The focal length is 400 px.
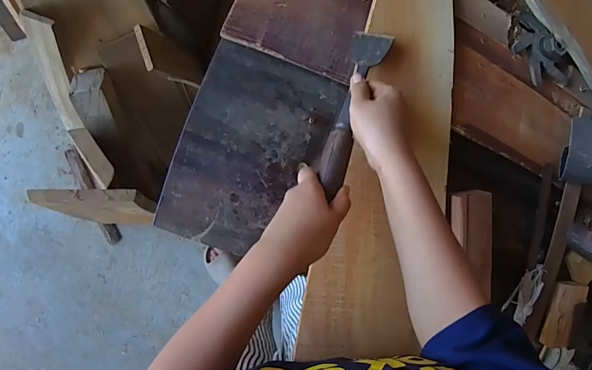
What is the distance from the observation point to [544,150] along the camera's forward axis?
1.816ft

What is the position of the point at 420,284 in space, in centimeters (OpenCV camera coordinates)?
(12.6, 10.1, 37.9)

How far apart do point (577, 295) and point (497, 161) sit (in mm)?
298

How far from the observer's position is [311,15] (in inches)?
19.43

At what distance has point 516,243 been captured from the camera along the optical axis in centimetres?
60.0

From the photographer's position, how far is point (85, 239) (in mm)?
1235

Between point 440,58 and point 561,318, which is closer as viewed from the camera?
point 440,58

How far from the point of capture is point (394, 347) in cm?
57.9

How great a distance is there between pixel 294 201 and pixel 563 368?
5.817 ft

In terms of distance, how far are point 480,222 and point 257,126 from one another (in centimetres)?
34.5

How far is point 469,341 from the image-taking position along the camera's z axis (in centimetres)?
32.1

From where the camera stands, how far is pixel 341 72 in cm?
50.7

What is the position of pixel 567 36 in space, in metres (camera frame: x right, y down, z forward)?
(0.398, -0.239, 0.461)

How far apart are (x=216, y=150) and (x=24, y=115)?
111.5 cm

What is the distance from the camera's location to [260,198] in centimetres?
53.2

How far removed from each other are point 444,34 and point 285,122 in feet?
0.826

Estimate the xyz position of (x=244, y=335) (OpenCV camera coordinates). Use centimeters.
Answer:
(-5.1, 13.7, 34.3)

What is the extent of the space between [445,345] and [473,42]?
431 millimetres

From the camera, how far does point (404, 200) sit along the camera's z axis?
388mm
